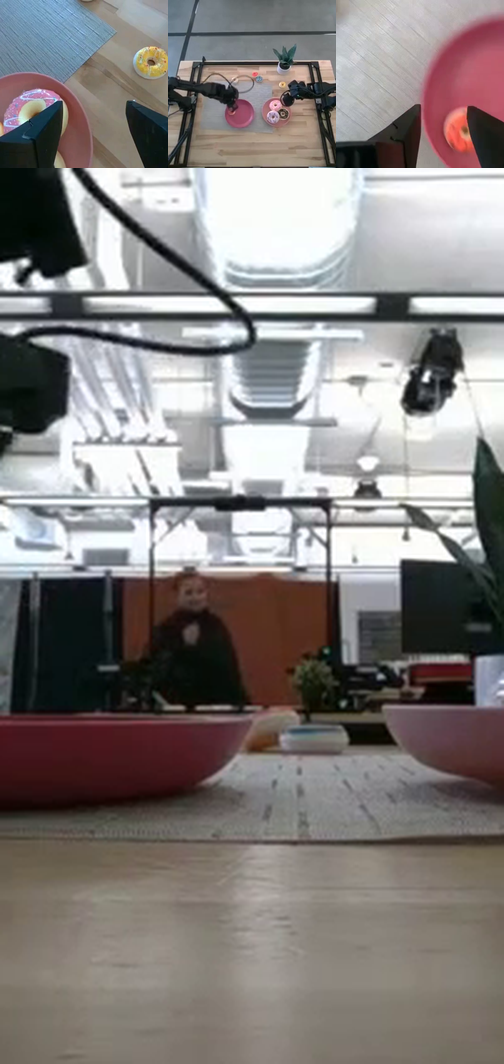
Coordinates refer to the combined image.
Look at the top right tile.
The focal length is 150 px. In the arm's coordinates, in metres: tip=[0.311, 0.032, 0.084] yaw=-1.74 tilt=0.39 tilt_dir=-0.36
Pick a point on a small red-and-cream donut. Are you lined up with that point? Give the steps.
Small red-and-cream donut: pixel (458, 135)
Where the gripper would land: (437, 103)
Offset right in the picture: about 0.025 m
Offset up in the picture: about -0.037 m
Picture right, in the arm's axes = (cos(yaw), sin(yaw)) = (cos(-1.74), sin(-1.74)) = (-0.168, -0.986)
Picture up, in the arm's axes = (-sin(yaw), cos(yaw)) = (0.986, -0.168)
Move = offset right * picture right + offset up * picture up = 0.025 * (-0.168, -0.986) + (-0.037) * (0.986, -0.168) = (-0.041, -0.018) m
New position = tip + move = (0.311, 0.032) + (-0.041, -0.018) = (0.270, 0.014) m
Length of the move = sqrt((-0.041)^2 + (-0.018)^2) = 0.045 m
Lined up (within 0.02 m)? 0.045 >= 0.02, so no
